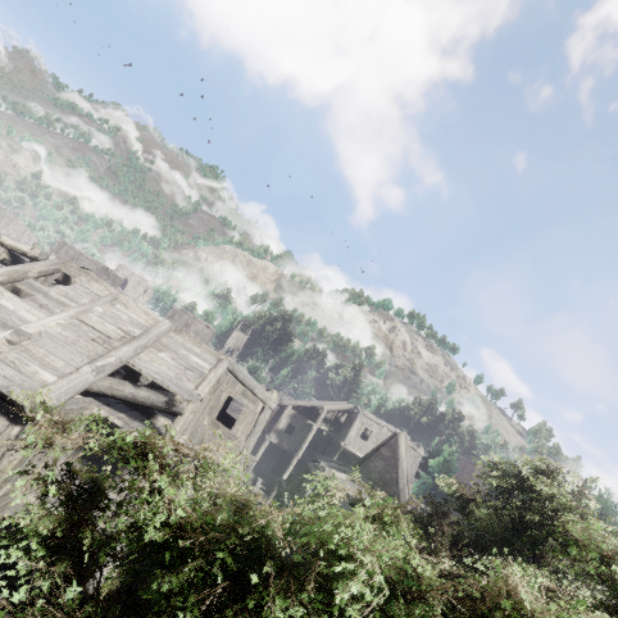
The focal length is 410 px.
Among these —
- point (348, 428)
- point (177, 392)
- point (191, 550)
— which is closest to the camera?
point (191, 550)

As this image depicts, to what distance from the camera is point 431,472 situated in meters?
35.0

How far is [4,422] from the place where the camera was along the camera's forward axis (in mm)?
9502

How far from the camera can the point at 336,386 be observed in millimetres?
75925

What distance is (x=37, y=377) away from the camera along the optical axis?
9859mm

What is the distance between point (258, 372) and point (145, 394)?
56353 mm

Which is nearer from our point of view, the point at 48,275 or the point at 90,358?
the point at 90,358

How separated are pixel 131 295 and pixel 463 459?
2446 inches

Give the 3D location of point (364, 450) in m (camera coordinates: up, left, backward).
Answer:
(-10.99, -4.36, -32.08)

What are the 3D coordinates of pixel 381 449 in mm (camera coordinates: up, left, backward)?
(-7850, -4077, -23100)

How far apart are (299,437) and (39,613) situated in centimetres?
3356

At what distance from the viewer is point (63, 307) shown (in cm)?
1275

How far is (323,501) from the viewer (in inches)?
235

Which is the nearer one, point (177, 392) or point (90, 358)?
point (90, 358)

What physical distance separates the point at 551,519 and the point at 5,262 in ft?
62.4

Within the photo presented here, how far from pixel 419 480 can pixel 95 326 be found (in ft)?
98.7

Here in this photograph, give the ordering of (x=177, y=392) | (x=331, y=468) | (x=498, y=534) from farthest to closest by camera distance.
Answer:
(x=331, y=468), (x=177, y=392), (x=498, y=534)

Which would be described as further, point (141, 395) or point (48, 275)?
point (48, 275)

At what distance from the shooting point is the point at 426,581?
502 centimetres

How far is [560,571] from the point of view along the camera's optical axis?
978 cm

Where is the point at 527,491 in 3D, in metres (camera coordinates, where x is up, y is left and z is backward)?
(-4.78, -5.73, -10.76)

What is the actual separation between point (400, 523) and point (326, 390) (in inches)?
2852

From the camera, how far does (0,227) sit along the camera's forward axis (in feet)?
252
